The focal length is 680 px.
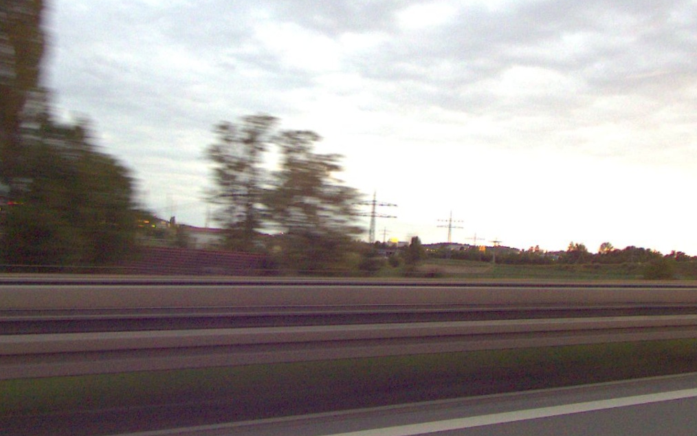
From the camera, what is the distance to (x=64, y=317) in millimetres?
8132

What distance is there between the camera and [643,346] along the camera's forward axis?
1084 centimetres

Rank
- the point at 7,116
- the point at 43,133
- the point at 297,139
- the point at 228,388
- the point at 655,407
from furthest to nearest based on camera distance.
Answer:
the point at 297,139
the point at 7,116
the point at 43,133
the point at 655,407
the point at 228,388

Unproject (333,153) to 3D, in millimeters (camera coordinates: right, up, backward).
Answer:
(-1305, 4962, -55336)

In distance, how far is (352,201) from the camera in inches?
2129

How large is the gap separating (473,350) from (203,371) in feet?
12.5

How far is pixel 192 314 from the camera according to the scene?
9.18 m

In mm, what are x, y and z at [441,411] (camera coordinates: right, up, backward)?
(937, -1883, -6825)

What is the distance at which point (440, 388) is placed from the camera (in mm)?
7640

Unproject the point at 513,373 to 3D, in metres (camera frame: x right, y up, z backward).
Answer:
(2.13, -1.95, -8.84)

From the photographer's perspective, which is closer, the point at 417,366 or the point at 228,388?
the point at 228,388

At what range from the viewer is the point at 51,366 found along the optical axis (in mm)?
5343

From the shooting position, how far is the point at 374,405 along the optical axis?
673cm

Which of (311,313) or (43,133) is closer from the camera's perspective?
(311,313)

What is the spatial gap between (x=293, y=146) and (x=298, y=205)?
35.4ft

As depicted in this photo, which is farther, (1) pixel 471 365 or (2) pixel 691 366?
(2) pixel 691 366

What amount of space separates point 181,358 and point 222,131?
6515cm

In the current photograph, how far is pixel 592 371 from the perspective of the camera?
9365mm

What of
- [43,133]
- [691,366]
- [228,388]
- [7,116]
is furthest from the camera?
[7,116]

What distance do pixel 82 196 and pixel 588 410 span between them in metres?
44.3

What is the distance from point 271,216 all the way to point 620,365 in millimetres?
45832

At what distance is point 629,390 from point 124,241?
43.2 m

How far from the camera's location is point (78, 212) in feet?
146
